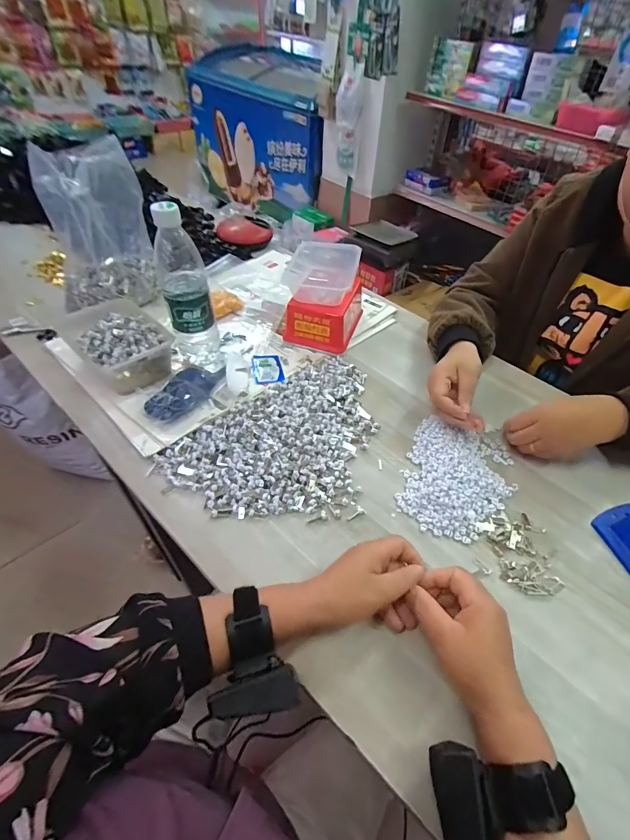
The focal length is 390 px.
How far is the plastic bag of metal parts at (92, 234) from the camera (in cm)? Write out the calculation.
Opposite edges: (107, 135), (141, 305)
Real size ~ 27.4 cm
Size in pixels = sqrt((141 - 107)**2 + (305 - 135)**2) = 173 px
Distance = focal length * real size / size in pixels = 390 * 27.4 / 173 = 61.8 cm
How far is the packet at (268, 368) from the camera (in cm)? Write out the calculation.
Opposite edges: (251, 370), (283, 370)
Real size ~ 5.3 cm
Size in pixels = 283 - 251 = 32 px
Distance = focal length * real size / size in pixels = 390 * 5.3 / 32 = 64.6 cm
